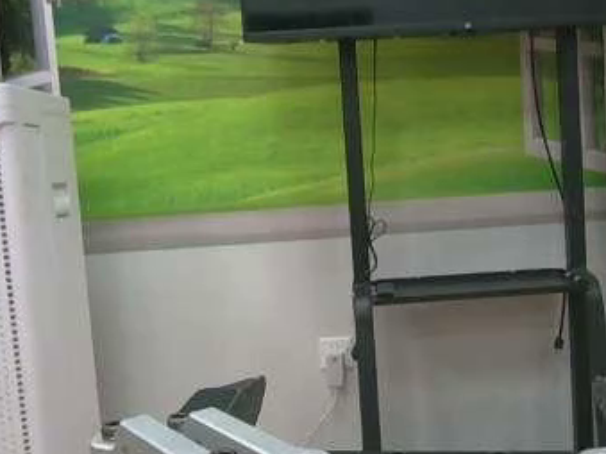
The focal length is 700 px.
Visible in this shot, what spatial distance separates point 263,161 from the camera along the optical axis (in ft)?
5.927

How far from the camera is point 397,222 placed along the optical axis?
1.777 meters

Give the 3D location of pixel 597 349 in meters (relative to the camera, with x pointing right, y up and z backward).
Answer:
(0.652, -0.273, -1.480)

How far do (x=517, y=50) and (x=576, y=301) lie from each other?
638 millimetres

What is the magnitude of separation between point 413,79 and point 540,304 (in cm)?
66.0

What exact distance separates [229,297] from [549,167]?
0.886 metres

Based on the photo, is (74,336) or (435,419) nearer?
(74,336)

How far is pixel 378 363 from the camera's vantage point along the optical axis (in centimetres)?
181.2

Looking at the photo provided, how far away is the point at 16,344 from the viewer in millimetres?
1371

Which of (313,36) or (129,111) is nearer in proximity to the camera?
(313,36)

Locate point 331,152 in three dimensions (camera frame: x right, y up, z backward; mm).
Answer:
(75, 187, -1781)

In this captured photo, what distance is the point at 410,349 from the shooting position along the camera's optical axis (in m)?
1.802

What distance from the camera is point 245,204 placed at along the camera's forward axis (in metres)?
1.823

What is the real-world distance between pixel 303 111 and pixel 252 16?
1.076ft

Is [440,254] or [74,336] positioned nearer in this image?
[74,336]

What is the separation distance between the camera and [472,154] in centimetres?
173.4

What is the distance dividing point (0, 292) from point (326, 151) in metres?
0.804

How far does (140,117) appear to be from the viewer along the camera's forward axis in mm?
1839

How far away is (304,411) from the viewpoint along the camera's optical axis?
1.851 m

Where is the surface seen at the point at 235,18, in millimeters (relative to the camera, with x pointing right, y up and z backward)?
(-165, 520, -1784)

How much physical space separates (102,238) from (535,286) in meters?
1.095
